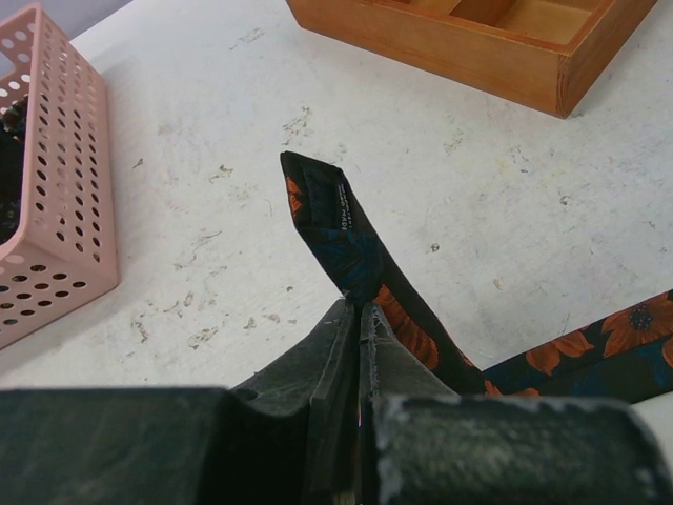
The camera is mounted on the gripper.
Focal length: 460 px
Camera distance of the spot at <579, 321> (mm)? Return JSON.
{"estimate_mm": 215}
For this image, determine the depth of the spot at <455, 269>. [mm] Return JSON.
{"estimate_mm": 253}
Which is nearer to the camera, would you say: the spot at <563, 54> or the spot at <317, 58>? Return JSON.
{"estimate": "spot at <563, 54>"}
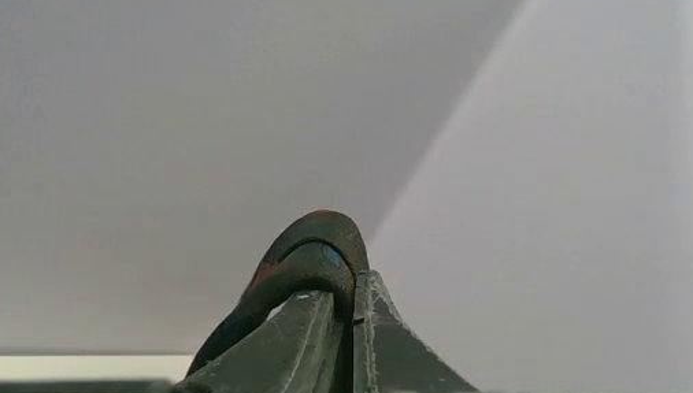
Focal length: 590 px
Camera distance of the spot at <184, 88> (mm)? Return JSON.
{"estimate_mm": 740}
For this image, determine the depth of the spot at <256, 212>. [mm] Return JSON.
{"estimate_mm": 922}
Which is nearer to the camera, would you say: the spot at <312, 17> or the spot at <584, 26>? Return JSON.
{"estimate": "spot at <312, 17>"}
